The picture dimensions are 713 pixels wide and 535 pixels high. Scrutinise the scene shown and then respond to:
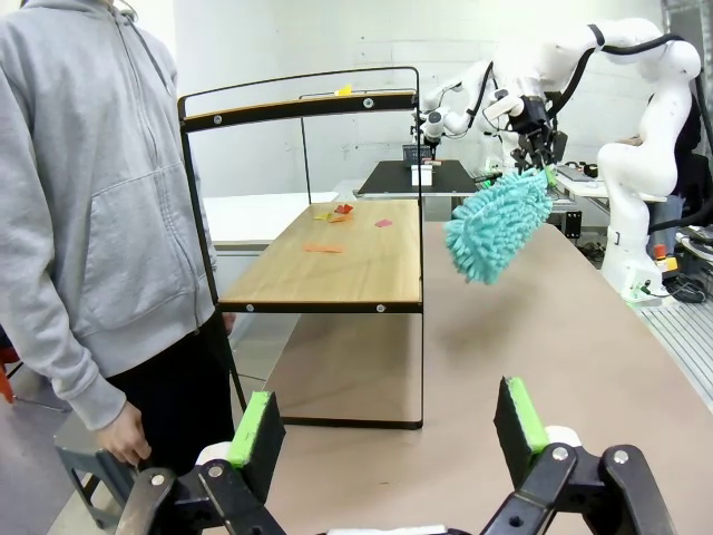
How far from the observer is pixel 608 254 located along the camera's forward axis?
36.11 inches

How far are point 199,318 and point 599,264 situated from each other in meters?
2.935

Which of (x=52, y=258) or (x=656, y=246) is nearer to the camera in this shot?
(x=52, y=258)

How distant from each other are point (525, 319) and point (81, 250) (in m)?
0.662

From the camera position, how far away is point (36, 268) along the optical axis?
0.360 metres

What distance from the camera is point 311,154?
346.8 cm

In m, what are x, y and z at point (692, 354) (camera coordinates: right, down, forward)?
(0.714, 0.145, 0.665)

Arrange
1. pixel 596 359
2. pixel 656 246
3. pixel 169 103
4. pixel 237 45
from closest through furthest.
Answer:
1. pixel 596 359
2. pixel 169 103
3. pixel 656 246
4. pixel 237 45

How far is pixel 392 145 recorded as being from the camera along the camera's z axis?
3.388m

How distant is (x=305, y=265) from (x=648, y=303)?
88.8 centimetres

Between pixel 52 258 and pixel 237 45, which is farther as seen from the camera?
pixel 237 45

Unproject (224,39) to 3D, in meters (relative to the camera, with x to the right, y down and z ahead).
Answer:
(-0.878, -1.556, 2.085)

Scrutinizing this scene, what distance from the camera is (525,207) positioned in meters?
0.552

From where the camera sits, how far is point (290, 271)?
43.7 cm

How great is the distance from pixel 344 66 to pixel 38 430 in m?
3.410

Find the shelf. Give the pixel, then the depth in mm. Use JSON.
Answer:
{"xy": [333, 269], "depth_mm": 435}

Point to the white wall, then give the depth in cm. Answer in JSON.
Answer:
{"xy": [279, 44], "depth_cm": 299.7}

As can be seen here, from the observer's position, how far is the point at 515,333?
0.580 metres

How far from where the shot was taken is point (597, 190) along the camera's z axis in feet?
6.035
